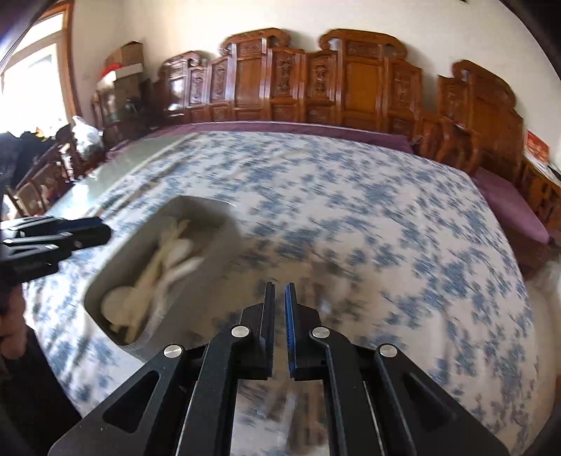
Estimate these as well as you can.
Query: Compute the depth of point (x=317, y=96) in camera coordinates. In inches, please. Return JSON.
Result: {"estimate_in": 41.1}
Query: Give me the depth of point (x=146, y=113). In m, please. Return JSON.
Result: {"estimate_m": 1.426}
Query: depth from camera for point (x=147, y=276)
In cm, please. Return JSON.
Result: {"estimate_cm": 22.4}
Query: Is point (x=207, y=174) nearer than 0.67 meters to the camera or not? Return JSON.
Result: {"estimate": true}
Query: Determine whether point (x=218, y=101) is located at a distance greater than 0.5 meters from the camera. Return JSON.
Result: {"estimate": true}
